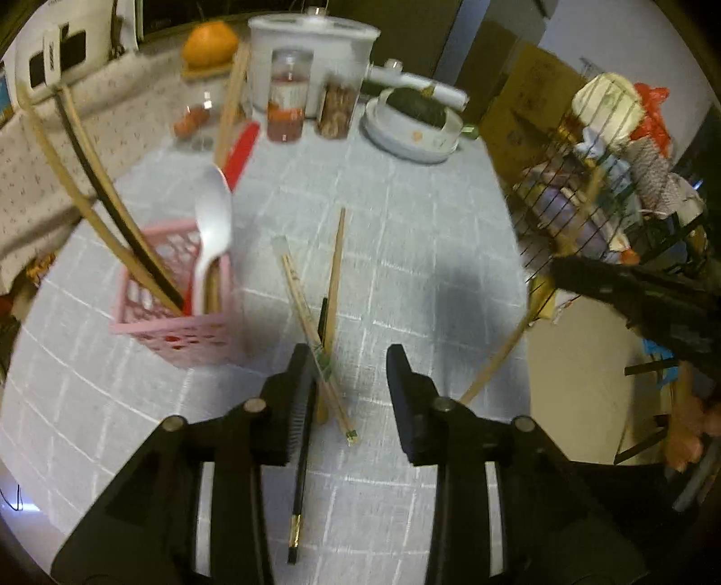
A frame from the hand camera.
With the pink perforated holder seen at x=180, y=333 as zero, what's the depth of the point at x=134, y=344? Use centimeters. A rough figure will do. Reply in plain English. The depth gap between the pink perforated holder seen at x=180, y=333 and the farther point at x=134, y=344 is 6 centimeters.
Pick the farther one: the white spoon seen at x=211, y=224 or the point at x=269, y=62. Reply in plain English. Out of the white spoon seen at x=211, y=224 and the point at x=269, y=62, the one further from the camera is the point at x=269, y=62.
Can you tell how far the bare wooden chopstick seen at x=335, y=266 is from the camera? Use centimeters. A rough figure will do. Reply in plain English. The distance between the lens and the bare wooden chopstick seen at x=335, y=266 is 29 centimeters.
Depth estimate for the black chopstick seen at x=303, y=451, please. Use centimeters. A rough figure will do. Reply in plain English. The depth at the black chopstick seen at x=303, y=451 is 19 centimeters.
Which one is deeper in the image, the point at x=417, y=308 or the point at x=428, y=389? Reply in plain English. Depth comparison of the point at x=428, y=389 and the point at x=417, y=308: the farther is the point at x=417, y=308.
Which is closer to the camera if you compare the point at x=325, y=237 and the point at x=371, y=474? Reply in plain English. Of the point at x=325, y=237 and the point at x=371, y=474, the camera is closer to the point at x=371, y=474.
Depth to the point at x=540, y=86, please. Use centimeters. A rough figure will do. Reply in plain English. In camera coordinates, the point at x=540, y=86 has a depth of 62 centimeters.
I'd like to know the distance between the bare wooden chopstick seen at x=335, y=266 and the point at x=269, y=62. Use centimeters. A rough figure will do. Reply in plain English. The Euclidean distance from the bare wooden chopstick seen at x=335, y=266 to the point at x=269, y=62 measures 35 centimeters.
